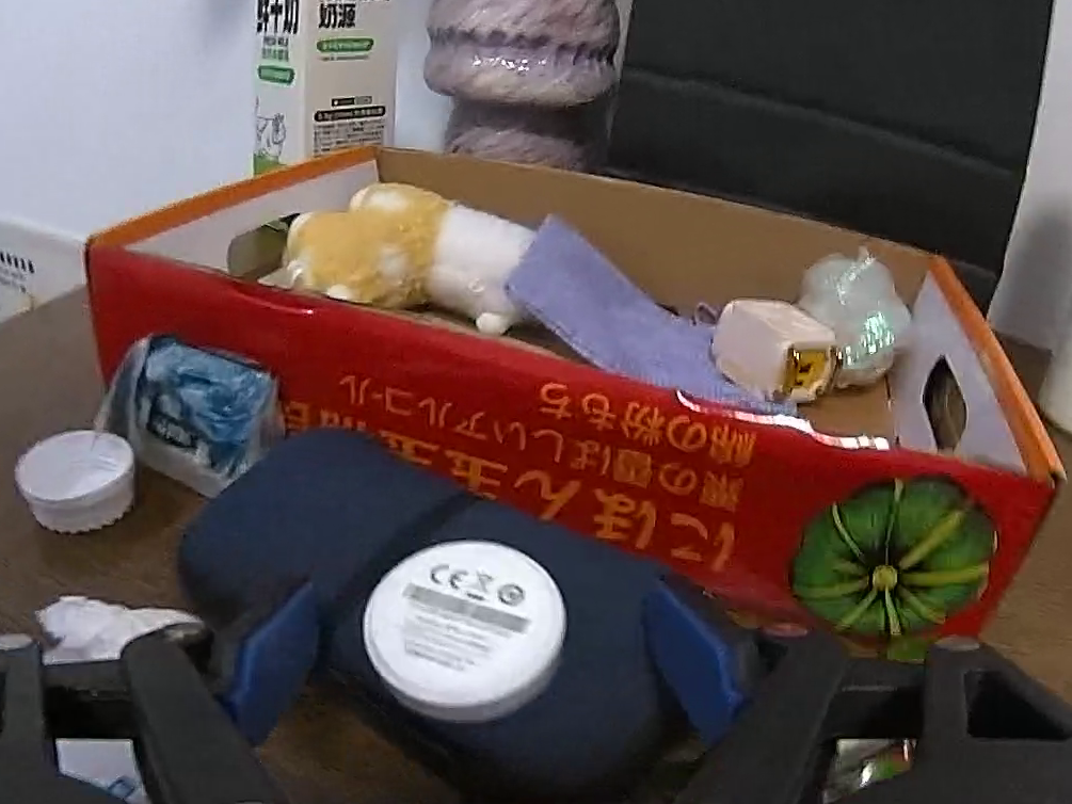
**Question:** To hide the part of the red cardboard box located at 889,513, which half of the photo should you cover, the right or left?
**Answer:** right

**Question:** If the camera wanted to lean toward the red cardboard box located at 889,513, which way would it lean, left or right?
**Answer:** right

